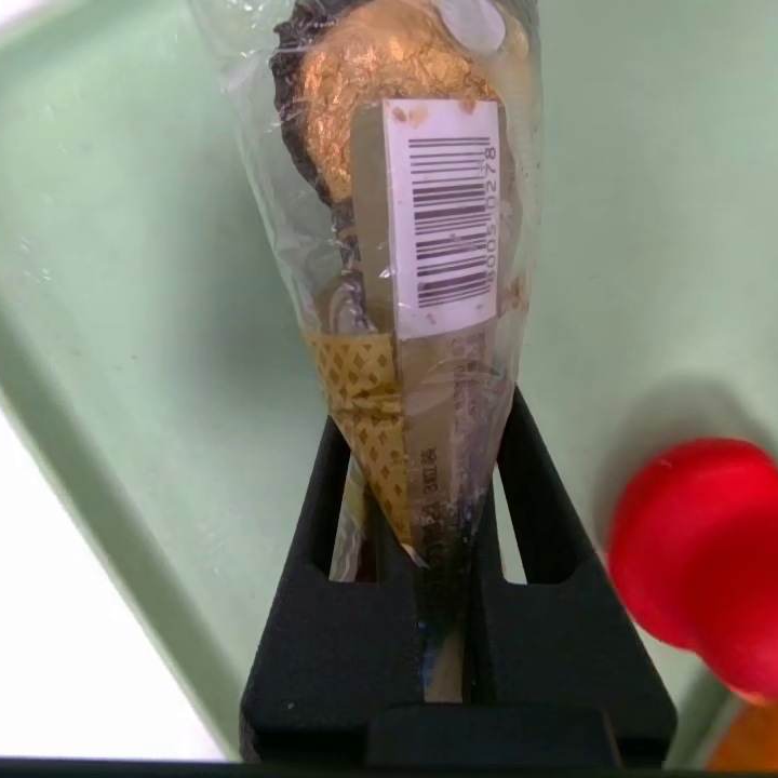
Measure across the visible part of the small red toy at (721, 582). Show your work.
Physical size ≈ 5.3 cm
Opposite edges: (689, 442), (749, 702)
Size in the image = √((749 - 689)² + (702 - 442)²) = 267 px
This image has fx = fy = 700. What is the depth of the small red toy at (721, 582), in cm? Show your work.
Distance = focal length · physical size / size in the image = 700 · 5.3 / 267 = 13.9 cm
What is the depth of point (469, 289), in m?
0.069
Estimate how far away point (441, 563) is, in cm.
8.5
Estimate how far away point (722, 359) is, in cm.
16.2
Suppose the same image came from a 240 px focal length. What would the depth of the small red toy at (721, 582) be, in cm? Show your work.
Distance = focal length · physical size / size in the image = 240 · 5.3 / 267 = 4.8 cm
